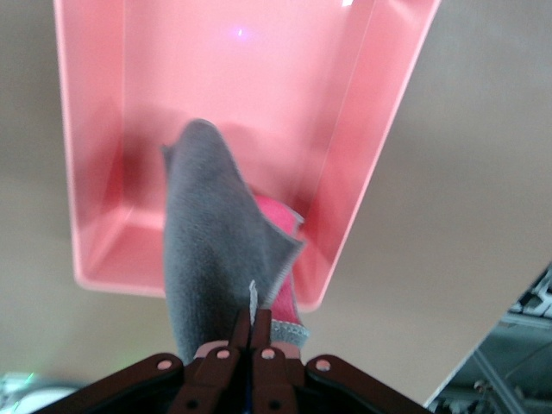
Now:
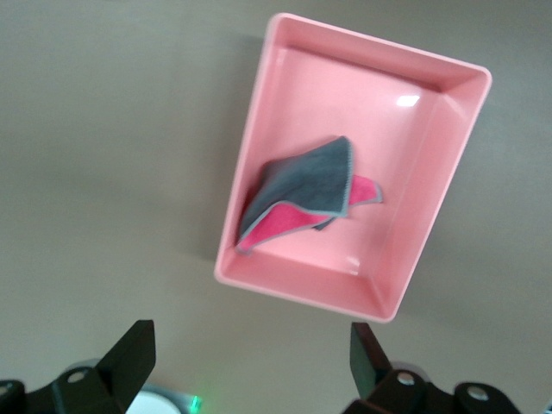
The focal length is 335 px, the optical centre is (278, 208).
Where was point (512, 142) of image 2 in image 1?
[471, 64]
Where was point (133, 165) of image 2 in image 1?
out of view
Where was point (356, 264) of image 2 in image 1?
hidden
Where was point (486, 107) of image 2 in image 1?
[441, 12]
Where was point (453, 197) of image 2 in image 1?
[394, 141]
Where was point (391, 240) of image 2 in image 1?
[317, 202]
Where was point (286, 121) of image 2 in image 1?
[154, 43]
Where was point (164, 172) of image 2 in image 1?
out of view
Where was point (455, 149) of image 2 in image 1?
[396, 83]
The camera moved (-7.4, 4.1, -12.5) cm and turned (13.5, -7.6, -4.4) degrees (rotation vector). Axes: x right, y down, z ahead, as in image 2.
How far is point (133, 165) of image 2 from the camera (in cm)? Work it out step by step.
In image 1: out of view, so can't triangulate
Depth ≈ 50.0 cm
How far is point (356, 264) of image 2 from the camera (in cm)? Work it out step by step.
In image 1: hidden, so can't triangulate
Depth ≈ 52.5 cm
